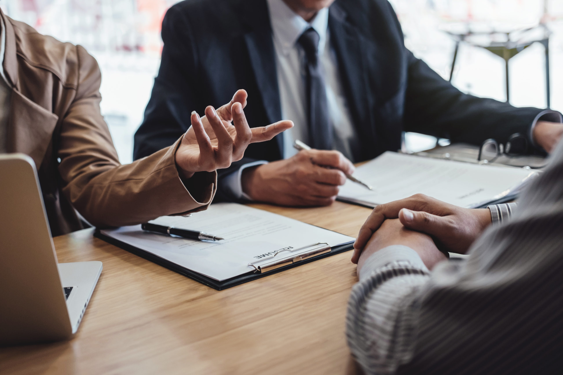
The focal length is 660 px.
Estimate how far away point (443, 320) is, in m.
0.629
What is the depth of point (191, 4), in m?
1.461
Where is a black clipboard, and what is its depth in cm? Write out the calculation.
Position in the image: (206, 278)
Edges: (94, 235), (351, 249)
Span in pixels = sqrt((351 - 94)^2 + (249 - 235)^2) = 257 px
Actual span ≈ 34.1 cm
Depth = focal length * actual span / span in pixels = 660 * 34.1 / 257 = 87.6 cm
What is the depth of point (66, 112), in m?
1.244
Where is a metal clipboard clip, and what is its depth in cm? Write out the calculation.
Position in the image: (290, 258)
Edges: (248, 265), (330, 245)
Span in pixels = sqrt((330 - 248)^2 + (265 - 245)^2) = 84 px
Actual span ≈ 11.2 cm
Depth = focal length * actual span / span in pixels = 660 * 11.2 / 84 = 88.0 cm
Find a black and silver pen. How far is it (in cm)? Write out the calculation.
Position in the image: (179, 232)
Edges: (141, 225), (224, 239)
Span in pixels = sqrt((224 - 141)^2 + (239 - 225)^2) = 84 px
Actual span ≈ 12.5 cm
Depth = focal length * actual span / span in pixels = 660 * 12.5 / 84 = 98.2 cm
